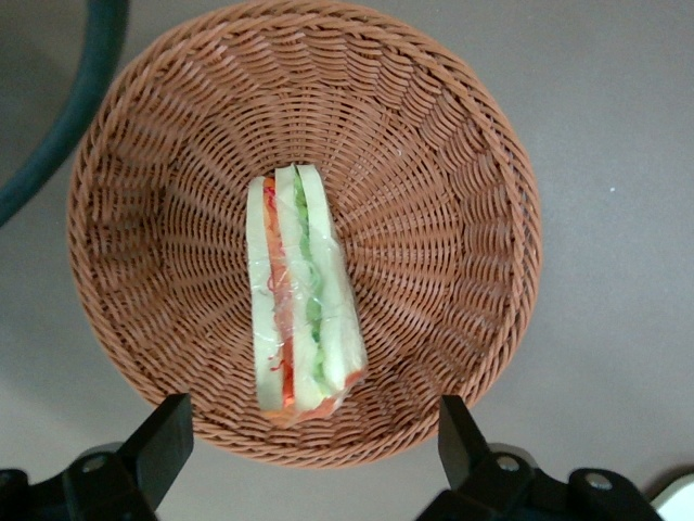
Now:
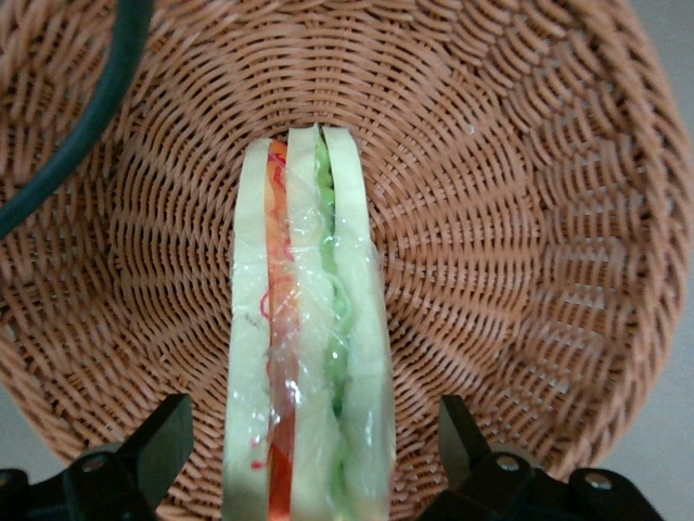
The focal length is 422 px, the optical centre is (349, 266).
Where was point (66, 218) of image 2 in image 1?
[134, 244]
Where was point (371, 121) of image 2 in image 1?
[330, 155]
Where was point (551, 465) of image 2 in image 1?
[474, 373]
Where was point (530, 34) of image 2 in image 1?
[422, 92]
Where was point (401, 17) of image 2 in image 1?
[342, 84]
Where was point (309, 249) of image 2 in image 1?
[293, 247]
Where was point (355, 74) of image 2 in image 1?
[315, 125]
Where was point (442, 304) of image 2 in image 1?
[395, 274]
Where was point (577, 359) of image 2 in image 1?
[487, 301]
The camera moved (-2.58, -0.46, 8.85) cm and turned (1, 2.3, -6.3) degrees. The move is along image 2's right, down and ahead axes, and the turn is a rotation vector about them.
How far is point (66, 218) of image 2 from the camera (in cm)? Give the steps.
Match in image 1: (134, 244)
Lens distortion: small
With the camera's turn undone = (134, 244) rotated by (-1, -2.3, 6.3) degrees = (116, 226)
Shift in x = 116 - 66 = 50 px
Pixels from centre = 116 - 349 = -233 px
Depth = (focal length * move right - pixels from centre * move ahead) / shift = (422 * (-2.58) - (-233) * 8.85) / 50 = (-1088.76 - (-2062.05)) / 50 = 973.29 / 50 = 19.5 cm
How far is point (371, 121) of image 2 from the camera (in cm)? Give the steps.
Match in image 1: (330, 155)
Lens distortion: small
With the camera's turn undone = (330, 155) rotated by (-1, -2.3, 6.3) degrees = (325, 160)
Shift in x = 325 - 371 = -46 px
Pixels from centre = 325 - 349 = -24 px
Depth = (focal length * move right - pixels from centre * move ahead) / shift = (422 * (-2.58) - (-24) * 8.85) / (-46) = (-1088.76 - (-212.4)) / (-46) = -876.36 / (-46) = 19.1 cm
